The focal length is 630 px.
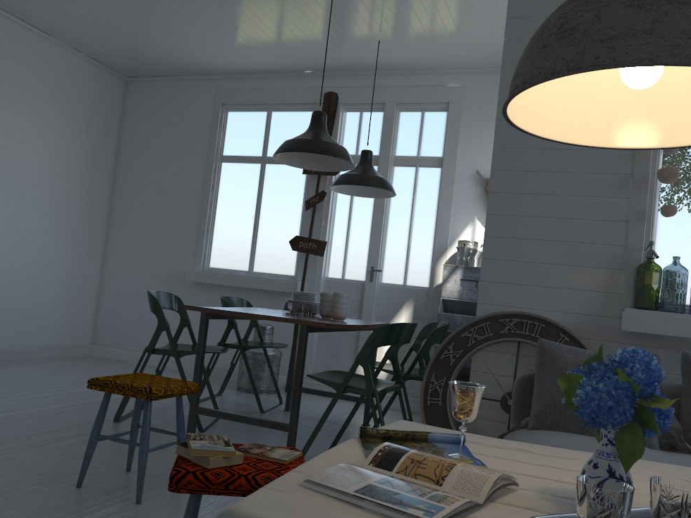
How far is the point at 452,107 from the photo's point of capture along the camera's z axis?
670cm

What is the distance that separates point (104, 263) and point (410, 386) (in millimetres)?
4341

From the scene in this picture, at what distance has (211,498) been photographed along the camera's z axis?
10.5ft

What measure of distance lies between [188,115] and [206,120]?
0.29m

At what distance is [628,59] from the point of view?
117 cm

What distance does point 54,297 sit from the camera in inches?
295

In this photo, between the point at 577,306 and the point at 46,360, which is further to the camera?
the point at 46,360

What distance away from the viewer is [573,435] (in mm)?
3076

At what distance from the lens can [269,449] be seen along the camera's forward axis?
208cm

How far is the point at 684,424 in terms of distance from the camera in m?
3.13

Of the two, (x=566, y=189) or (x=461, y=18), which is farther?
(x=461, y=18)

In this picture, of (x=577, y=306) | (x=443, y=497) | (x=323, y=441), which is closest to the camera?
(x=443, y=497)

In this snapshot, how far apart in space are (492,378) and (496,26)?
332 cm

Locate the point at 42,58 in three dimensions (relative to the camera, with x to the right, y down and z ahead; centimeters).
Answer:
(-340, -226, 707)

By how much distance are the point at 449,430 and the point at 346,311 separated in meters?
2.78

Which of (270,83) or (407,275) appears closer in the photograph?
(407,275)

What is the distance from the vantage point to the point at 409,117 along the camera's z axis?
6.95 m

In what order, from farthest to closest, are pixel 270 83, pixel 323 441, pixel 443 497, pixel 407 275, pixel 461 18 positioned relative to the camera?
pixel 270 83, pixel 407 275, pixel 461 18, pixel 323 441, pixel 443 497

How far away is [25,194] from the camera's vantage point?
6984 mm

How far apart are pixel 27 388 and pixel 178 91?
13.7 ft

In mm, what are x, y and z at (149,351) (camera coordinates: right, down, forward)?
(-1450, 682, 4612)

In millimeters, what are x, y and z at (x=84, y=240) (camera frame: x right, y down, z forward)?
(-3273, -229, 7850)

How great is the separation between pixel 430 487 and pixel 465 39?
214 inches
